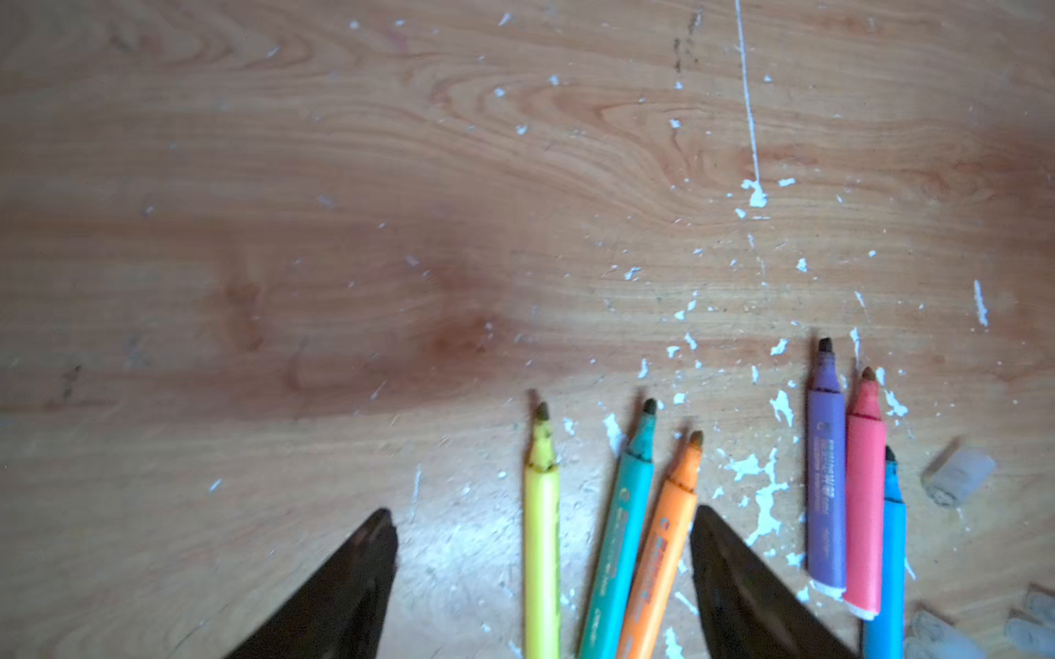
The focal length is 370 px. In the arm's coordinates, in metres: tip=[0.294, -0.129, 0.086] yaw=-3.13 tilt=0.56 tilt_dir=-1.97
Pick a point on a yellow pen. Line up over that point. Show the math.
Yellow pen: at (540, 472)
Where the gripper would land: (492, 447)
Offset right in the image ≈ 0.019 m
Offset up in the image ≈ -0.008 m
Image right, in the arm's axes = (cos(yaw), sin(yaw)) = (cos(-3.13), sin(-3.13)) = (-1.000, -0.012)
Image up, in the arm's axes = (-sin(yaw), cos(yaw)) = (0.012, -1.000)
Move = offset right × image right + offset up × image up = 0.019 × (-1.000, -0.012) + (-0.008) × (0.012, -1.000) = (-0.019, 0.008) m
Goal = tip + move = (0.294, -0.129) + (-0.019, 0.008) = (0.275, -0.121) m
Distance to move = √((-0.019)² + 0.008²) = 0.021 m
Lined up already (within 0.02 m)? 0.021 ≥ 0.02, so no
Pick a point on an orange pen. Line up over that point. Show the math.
Orange pen: at (676, 506)
Where the gripper would land: (492, 447)
Offset right in the image ≈ 0.084 m
Offset up in the image ≈ -0.029 m
Image right, in the arm's axes = (cos(yaw), sin(yaw)) = (cos(-3.13), sin(-3.13)) = (-1.000, -0.012)
Image up, in the arm's axes = (-sin(yaw), cos(yaw)) = (0.012, -1.000)
Move = offset right × image right + offset up × image up = 0.084 × (-1.000, -0.012) + (-0.029) × (0.012, -1.000) = (-0.084, 0.028) m
Goal = tip + move = (0.294, -0.129) + (-0.084, 0.028) = (0.210, -0.101) m
Distance to move = √((-0.084)² + 0.028²) = 0.089 m
Lined up already (within 0.02 m)? 0.089 ≥ 0.02, so no
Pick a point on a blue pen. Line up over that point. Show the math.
Blue pen: at (606, 609)
Where the gripper would land: (492, 447)
Offset right in the image ≈ 0.048 m
Offset up in the image ≈ -0.068 m
Image right, in the arm's axes = (cos(yaw), sin(yaw)) = (cos(-3.13), sin(-3.13)) = (-1.000, -0.012)
Image up, in the arm's axes = (-sin(yaw), cos(yaw)) = (0.012, -1.000)
Move = offset right × image right + offset up × image up = 0.048 × (-1.000, -0.012) + (-0.068) × (0.012, -1.000) = (-0.049, 0.067) m
Goal = tip + move = (0.294, -0.129) + (-0.049, 0.067) = (0.245, -0.062) m
Distance to move = √((-0.049)² + 0.067²) = 0.083 m
Lined up already (within 0.02 m)? 0.083 ≥ 0.02, so no
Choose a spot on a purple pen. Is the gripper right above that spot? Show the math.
Purple pen: at (826, 401)
Where the gripper would land: (492, 447)
Offset right in the image ≈ 0.171 m
Offset up in the image ≈ 0.013 m
Image right, in the arm's axes = (cos(yaw), sin(yaw)) = (cos(-3.13), sin(-3.13)) = (-1.000, -0.012)
Image up, in the arm's axes = (-sin(yaw), cos(yaw)) = (0.012, -1.000)
Move = offset right × image right + offset up × image up = 0.171 × (-1.000, -0.012) + 0.013 × (0.012, -1.000) = (-0.171, -0.015) m
Goal = tip + move = (0.294, -0.129) + (-0.171, -0.015) = (0.123, -0.144) m
Distance to move = √((-0.171)² + (-0.015)²) = 0.172 m
Lined up (within 0.02 m)? 0.172 ≥ 0.02, so no
